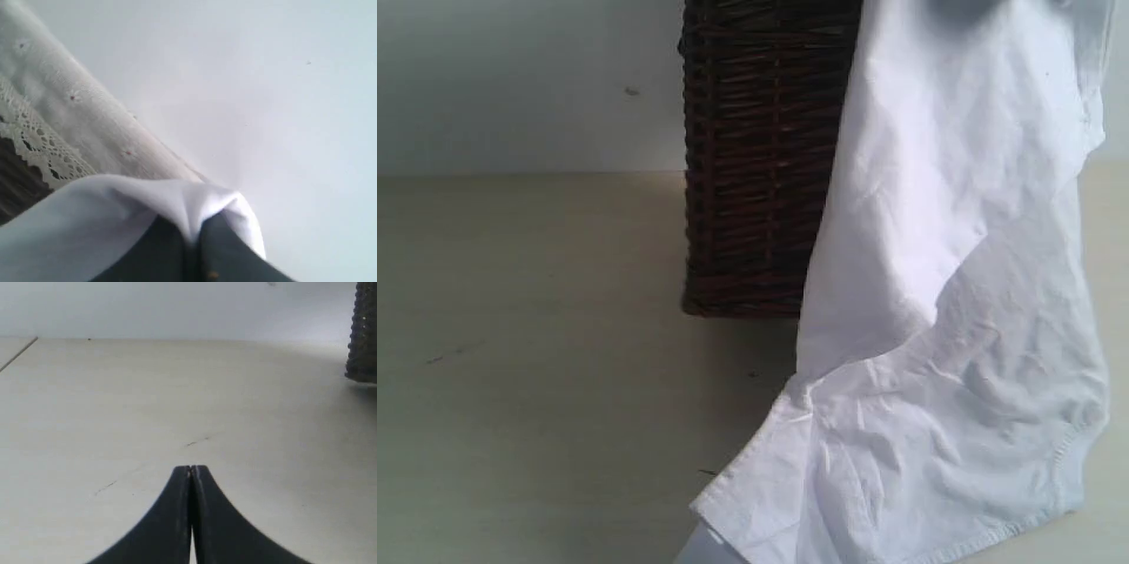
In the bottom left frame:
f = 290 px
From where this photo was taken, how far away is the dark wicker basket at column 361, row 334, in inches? Approx. 16.3 inches.
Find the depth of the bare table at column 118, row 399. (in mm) Approx. 462 millimeters.
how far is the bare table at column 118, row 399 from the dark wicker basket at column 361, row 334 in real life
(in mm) Approx. 371 millimeters.
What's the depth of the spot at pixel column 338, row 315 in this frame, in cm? Approx. 60.9 centimeters.
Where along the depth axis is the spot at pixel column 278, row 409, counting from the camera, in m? Approx. 0.443 meters.
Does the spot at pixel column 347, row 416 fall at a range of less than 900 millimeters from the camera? Yes.
